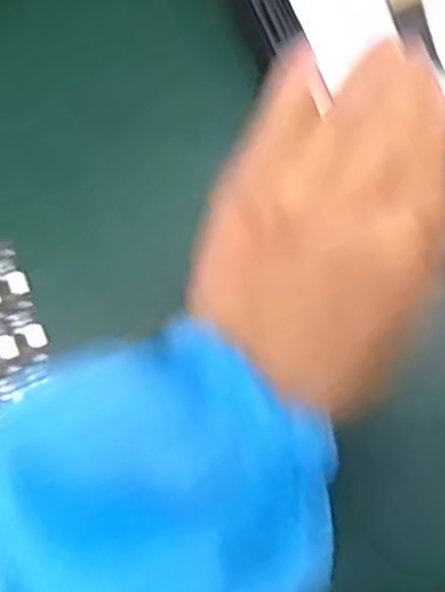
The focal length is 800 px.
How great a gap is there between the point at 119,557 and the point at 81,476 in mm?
22

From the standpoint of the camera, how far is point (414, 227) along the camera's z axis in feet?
0.732

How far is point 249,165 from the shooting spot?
0.807 ft

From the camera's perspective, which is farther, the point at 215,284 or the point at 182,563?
the point at 215,284

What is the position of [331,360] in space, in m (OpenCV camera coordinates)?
(0.032, 0.019, 0.241)

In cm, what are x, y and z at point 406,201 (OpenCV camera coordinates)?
(5.4, -2.7, 23.0)

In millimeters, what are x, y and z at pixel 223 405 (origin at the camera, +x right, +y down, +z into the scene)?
(1, 31, 240)

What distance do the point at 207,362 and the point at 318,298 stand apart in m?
0.039

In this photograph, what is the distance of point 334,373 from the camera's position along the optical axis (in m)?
0.243

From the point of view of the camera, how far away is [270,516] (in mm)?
233

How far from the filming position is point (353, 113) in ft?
0.854

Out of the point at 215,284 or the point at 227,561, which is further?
the point at 215,284

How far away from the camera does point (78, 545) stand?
0.706 ft

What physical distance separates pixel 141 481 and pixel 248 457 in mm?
30

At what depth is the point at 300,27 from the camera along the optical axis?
28.1 cm

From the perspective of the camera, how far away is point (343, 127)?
0.254 metres

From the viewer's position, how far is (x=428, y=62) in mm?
276

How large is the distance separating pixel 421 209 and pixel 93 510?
11.8 centimetres

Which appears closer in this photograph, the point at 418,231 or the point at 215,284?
the point at 418,231

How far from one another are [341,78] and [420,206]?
73 mm

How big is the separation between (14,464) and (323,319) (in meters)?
0.089
